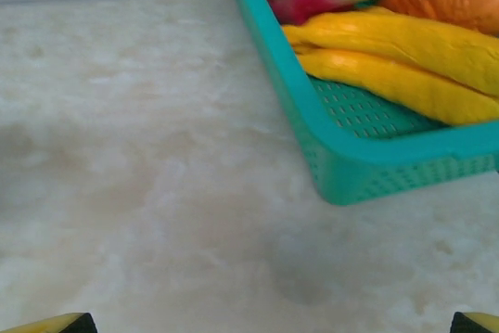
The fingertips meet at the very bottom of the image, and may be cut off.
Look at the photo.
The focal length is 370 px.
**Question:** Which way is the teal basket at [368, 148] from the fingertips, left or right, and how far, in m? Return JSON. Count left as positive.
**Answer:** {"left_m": -0.04}

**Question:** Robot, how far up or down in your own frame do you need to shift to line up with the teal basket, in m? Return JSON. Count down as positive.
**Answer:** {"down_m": -0.02}

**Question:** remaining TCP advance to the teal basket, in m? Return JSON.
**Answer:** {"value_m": 0.08}

